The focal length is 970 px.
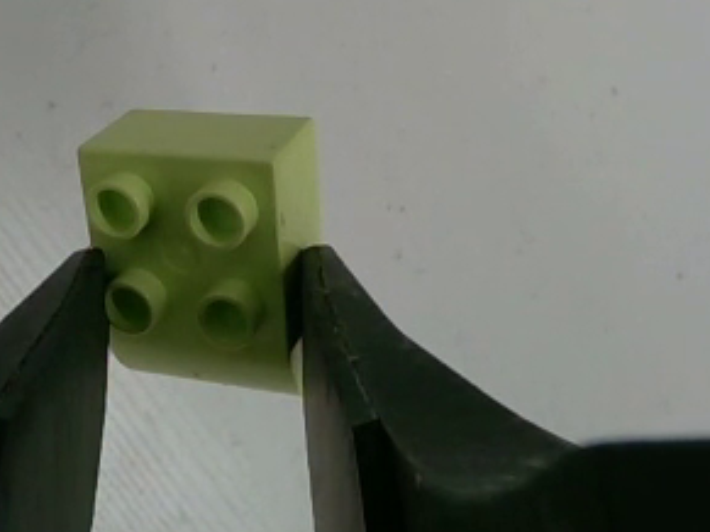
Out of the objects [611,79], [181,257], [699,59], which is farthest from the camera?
[699,59]

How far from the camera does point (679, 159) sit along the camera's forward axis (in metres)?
0.489

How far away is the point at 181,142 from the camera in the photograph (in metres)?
0.139

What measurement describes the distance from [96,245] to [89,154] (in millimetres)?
14

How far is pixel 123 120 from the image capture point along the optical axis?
149mm

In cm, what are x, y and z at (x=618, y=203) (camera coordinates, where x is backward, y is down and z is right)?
(-46.0, -3.0, 12.0)

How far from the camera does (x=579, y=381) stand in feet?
1.423

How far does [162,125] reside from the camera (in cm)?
14.7

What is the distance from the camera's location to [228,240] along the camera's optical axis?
0.442ft

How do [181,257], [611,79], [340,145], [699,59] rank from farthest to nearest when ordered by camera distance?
[699,59], [611,79], [340,145], [181,257]

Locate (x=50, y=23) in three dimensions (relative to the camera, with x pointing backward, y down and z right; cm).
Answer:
(-30.7, -8.1, -10.2)

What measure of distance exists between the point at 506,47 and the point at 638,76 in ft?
0.282

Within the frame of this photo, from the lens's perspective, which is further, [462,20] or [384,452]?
[462,20]

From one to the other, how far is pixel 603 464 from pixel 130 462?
0.293m

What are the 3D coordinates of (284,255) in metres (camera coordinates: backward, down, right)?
(-0.138, -0.002, -0.010)

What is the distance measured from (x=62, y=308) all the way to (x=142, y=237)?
1.12 inches

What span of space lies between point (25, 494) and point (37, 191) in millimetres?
226

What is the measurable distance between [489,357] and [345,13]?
15.0 centimetres

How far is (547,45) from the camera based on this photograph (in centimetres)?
44.4

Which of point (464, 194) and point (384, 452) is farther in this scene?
point (464, 194)

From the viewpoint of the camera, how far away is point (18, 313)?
11.2 cm

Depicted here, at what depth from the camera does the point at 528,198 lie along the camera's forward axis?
0.427 m

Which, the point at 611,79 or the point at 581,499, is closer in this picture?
the point at 581,499
